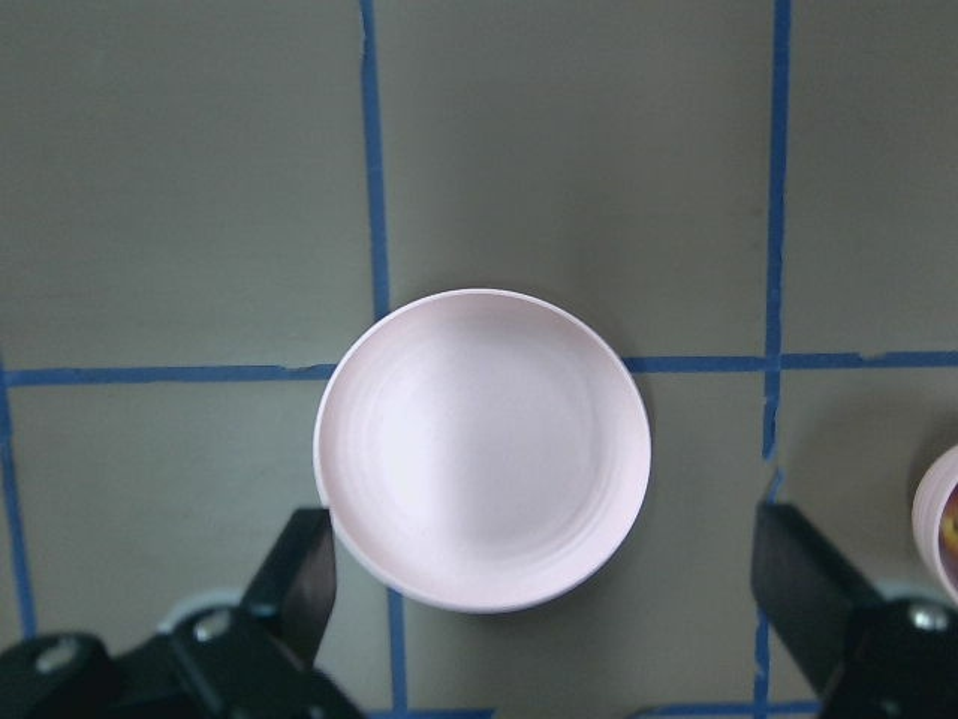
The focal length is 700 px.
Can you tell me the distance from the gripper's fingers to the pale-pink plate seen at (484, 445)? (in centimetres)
27.6 cm
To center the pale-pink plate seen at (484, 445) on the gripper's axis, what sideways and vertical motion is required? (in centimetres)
left by 2.2 cm, then down by 7.2 cm
